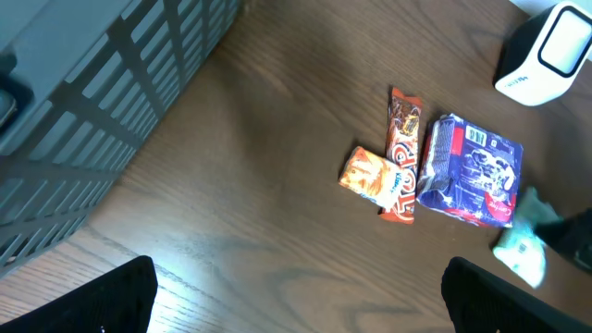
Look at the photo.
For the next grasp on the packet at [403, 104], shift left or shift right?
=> Right.
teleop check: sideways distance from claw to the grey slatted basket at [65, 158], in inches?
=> Left: 5.3 inches.
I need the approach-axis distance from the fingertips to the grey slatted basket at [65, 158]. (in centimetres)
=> Approx. 8.5 centimetres.
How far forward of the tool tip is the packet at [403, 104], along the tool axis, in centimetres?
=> Approx. 33.1 centimetres.
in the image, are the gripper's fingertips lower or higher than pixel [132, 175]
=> Lower.
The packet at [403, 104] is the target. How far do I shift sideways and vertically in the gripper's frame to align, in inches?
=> Right: 5.6 inches, then down: 1.2 inches.
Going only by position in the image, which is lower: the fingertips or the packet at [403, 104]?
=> The fingertips.
